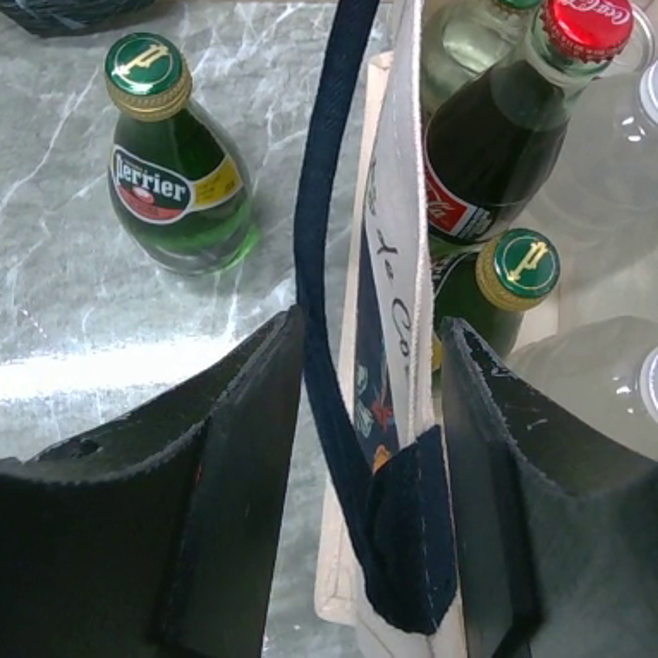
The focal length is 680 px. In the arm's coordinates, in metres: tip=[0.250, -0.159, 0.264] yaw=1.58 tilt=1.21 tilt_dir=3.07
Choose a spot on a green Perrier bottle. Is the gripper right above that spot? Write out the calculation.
Green Perrier bottle: at (174, 169)
Going straight down, the gripper lands at: (294, 416)
Error right in the picture ≈ -0.063 m
Error up in the picture ≈ 0.087 m
Picture right, in the arm's axes = (cos(yaw), sin(yaw)) = (cos(1.58), sin(1.58)) = (-0.009, 1.000)
Picture up, in the arm's axes = (-sin(yaw), cos(yaw)) = (-1.000, -0.009)
Move = error right × picture right + error up × picture up = -0.063 × (-0.009, 1.000) + 0.087 × (-1.000, -0.009) = (-0.086, -0.064) m
New position = tip + move = (0.250, -0.159) + (-0.086, -0.064) = (0.164, -0.223) m
Distance to move = √((-0.086)² + (-0.064)²) = 0.107 m
Lined up (within 0.02 m)? 0.107 ≥ 0.02, so no
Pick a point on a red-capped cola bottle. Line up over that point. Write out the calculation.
Red-capped cola bottle: at (590, 16)
Going straight down, the gripper lands at: (294, 416)
Error right in the picture ≈ 0.062 m
Error up in the picture ≈ 0.095 m
Picture right, in the arm's axes = (cos(yaw), sin(yaw)) = (cos(1.58), sin(1.58)) = (-0.009, 1.000)
Picture up, in the arm's axes = (-sin(yaw), cos(yaw)) = (-1.000, -0.009)
Move = error right × picture right + error up × picture up = 0.062 × (-0.009, 1.000) + 0.095 × (-1.000, -0.009) = (-0.096, 0.061) m
New position = tip + move = (0.250, -0.159) + (-0.096, 0.061) = (0.154, -0.098) m
Distance to move = √((-0.096)² + 0.061²) = 0.114 m
Lined up before moving (within 0.02 m)? 0.114 ≥ 0.02, so no
